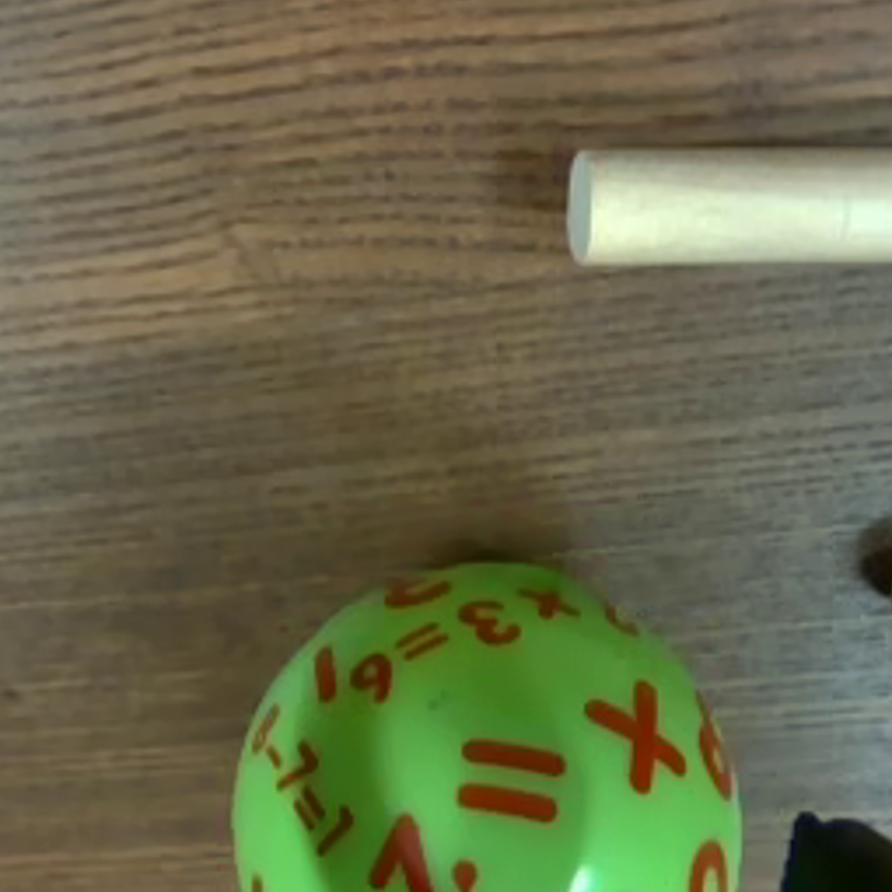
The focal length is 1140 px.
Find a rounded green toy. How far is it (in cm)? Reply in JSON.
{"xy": [491, 820], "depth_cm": 12.0}
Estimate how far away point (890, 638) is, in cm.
17.8
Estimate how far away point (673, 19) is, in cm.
15.2
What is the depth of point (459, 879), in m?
0.119
